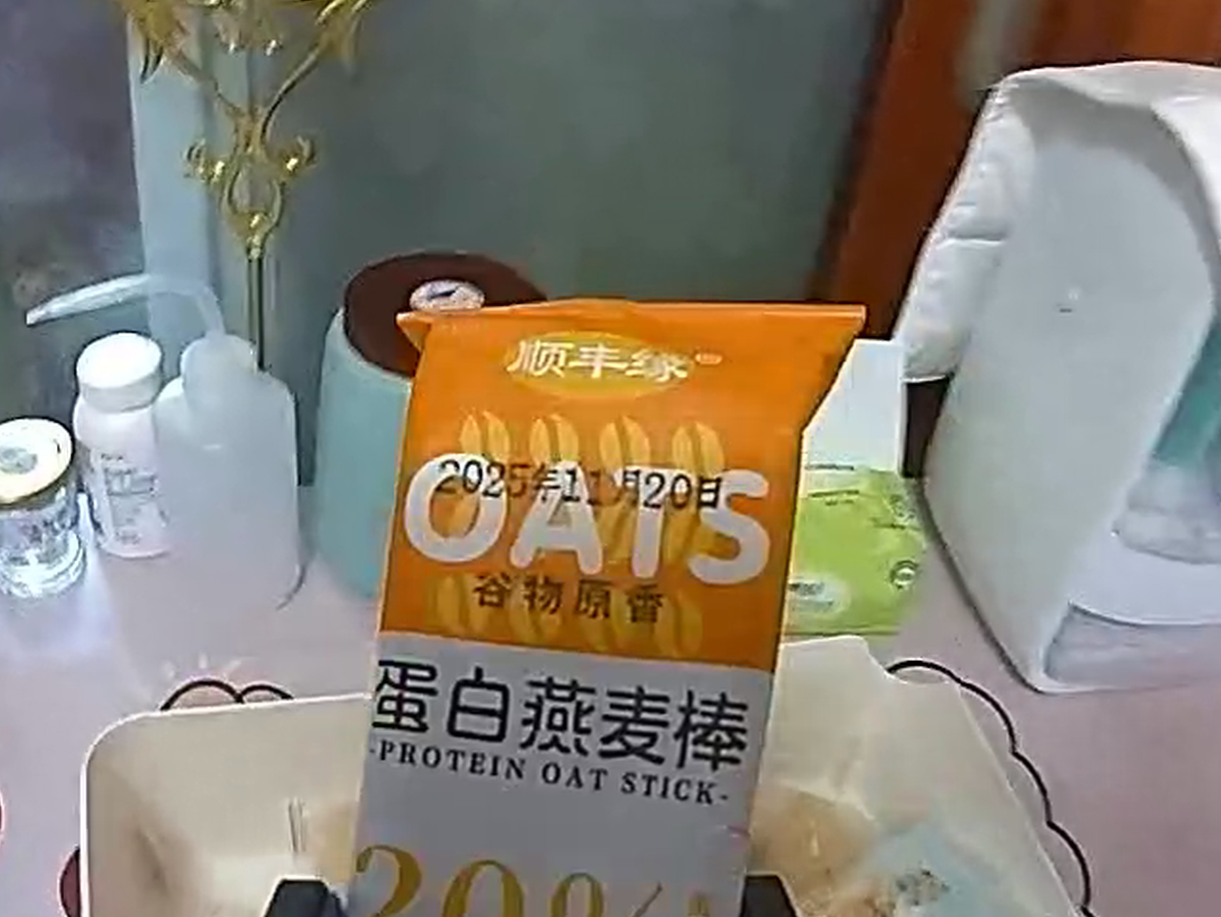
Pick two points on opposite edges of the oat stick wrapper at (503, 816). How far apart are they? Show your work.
Physical size ≈ 3.7 cm
Edges: (360, 797), (749, 849)
Apparent size = √((749 - 360)² + (849 - 797)²) = 392 px
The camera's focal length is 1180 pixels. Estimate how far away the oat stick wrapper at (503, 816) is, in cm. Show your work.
Distance from the camera = focal length · physical size / apparent size = 1180 · 3.7 / 392 = 11.1 cm
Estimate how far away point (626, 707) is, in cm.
10.7
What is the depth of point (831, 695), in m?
0.45
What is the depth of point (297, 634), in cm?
51.9
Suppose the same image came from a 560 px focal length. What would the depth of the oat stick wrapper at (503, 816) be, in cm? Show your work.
Distance from the camera = focal length · physical size / apparent size = 560 · 3.7 / 392 = 5.3 cm
